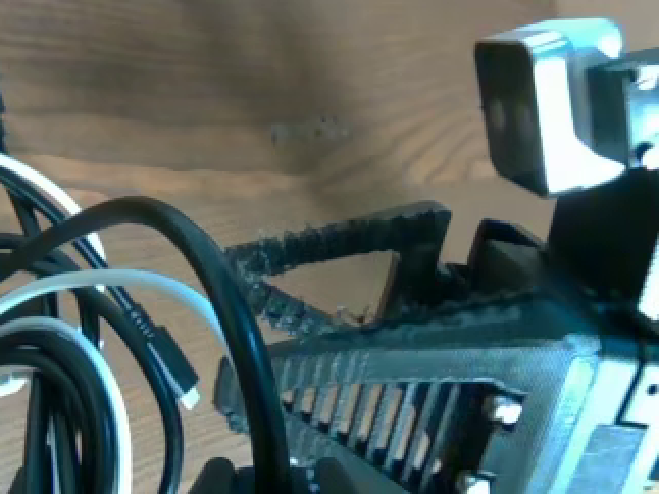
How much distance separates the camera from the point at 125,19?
35 cm, roughly.
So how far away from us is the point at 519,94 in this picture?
It's 17 cm away.
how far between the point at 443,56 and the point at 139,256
They're about 40 cm apart.
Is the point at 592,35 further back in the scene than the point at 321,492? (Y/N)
Y.
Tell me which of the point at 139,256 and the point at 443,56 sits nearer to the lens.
It's the point at 139,256.
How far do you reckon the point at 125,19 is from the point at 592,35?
27 cm
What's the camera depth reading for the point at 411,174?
57 cm, roughly.
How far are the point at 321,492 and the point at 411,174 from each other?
~50 cm
